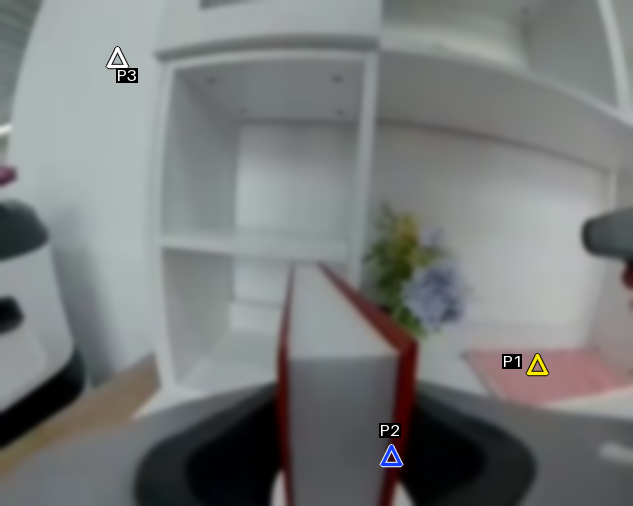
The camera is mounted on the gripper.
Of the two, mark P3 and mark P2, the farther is mark P3.
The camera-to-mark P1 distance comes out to 0.459 meters.
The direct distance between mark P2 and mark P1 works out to 0.639 meters.
